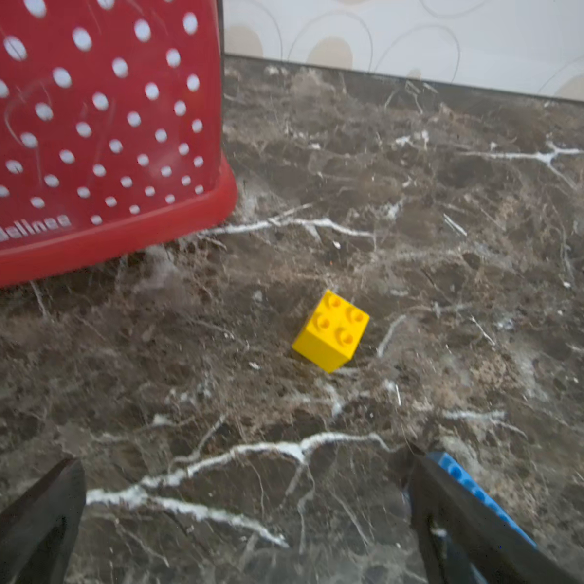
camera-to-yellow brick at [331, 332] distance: 200 millimeters.
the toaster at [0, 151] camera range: 147 millimeters.
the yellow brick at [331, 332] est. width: 34 millimeters.
